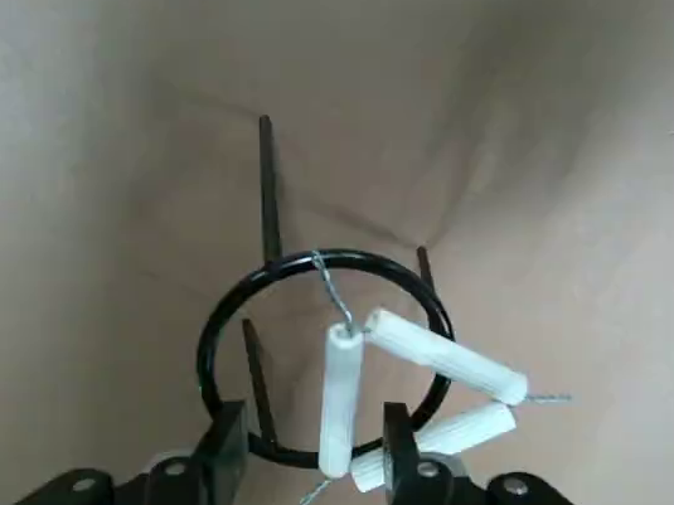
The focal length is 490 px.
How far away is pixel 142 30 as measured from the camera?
0.222 metres

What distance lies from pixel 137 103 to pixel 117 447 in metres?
0.215

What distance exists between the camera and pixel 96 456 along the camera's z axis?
0.310 m

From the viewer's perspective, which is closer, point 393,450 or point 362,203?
point 393,450

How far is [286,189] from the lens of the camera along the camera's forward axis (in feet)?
0.842

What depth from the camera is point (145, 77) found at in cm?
22.9

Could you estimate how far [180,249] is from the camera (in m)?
0.263

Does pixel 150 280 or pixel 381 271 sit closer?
pixel 381 271

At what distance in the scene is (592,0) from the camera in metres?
0.237

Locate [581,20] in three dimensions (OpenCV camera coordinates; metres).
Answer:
(0.120, -0.114, 0.240)

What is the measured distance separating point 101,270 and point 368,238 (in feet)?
0.477

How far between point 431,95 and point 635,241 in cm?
15.7

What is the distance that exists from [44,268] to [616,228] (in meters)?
0.323

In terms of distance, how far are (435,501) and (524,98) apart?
218 millimetres

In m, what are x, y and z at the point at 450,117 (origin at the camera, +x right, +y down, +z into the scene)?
(0.058, -0.069, 0.251)

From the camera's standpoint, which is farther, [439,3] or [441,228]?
[441,228]

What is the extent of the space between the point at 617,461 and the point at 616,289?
0.156m

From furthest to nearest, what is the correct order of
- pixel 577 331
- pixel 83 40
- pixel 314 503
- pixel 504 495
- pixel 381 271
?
pixel 314 503, pixel 577 331, pixel 83 40, pixel 381 271, pixel 504 495

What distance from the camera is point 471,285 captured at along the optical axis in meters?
0.291

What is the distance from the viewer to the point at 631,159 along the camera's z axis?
0.888 ft

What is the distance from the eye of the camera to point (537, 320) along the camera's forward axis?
306mm

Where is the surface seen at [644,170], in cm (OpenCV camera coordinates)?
(17.4, -4.6, 27.4)

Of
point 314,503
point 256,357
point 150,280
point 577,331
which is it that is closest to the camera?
point 150,280
